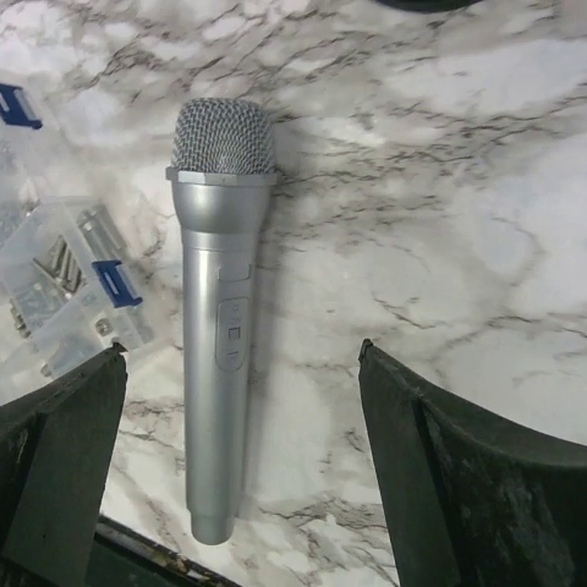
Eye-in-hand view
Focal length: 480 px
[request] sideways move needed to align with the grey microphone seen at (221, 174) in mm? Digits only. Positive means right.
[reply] -9
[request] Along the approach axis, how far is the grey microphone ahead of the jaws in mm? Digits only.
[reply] 83
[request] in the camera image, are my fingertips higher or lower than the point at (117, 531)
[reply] higher
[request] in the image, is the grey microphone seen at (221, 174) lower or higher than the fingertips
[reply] higher
